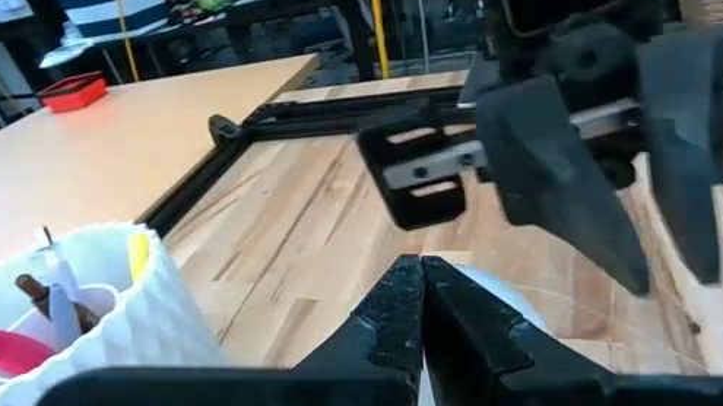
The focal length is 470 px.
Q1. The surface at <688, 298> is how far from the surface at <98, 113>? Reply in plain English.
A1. roughly 107.5 centimetres

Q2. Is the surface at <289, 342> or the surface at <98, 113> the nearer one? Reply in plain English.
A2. Pretty sure it's the surface at <289, 342>.

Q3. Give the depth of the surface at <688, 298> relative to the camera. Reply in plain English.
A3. Maybe 27.8 centimetres.

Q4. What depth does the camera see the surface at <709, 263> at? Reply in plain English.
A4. 11.2 centimetres or so.

